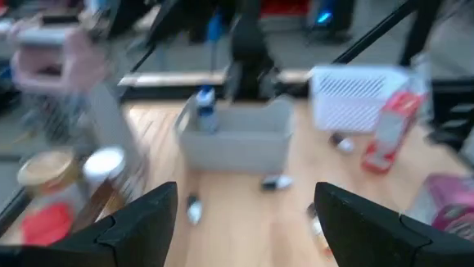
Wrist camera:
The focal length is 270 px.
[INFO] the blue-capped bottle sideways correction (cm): 4.4 to the left
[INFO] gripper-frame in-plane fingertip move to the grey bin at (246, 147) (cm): 2.4 to the right; 8.1 down
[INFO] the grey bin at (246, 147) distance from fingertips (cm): 30.2
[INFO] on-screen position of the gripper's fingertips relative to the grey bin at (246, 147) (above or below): below
